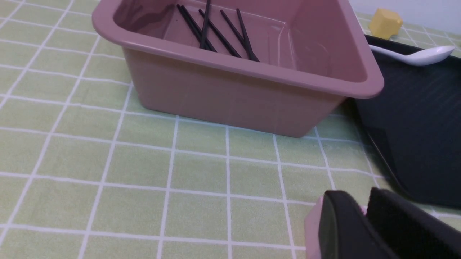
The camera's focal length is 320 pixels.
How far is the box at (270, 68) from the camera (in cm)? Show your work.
True span ≈ 21.4 cm
Endpoints: (129, 68), (379, 68)
Span in the image = 379 - 129 = 250 px
Depth = focal length × true span / span in the image = 320 × 21.4 / 250 = 27.4 cm
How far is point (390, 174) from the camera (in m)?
0.32
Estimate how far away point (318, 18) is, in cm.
41.6
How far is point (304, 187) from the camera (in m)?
0.30
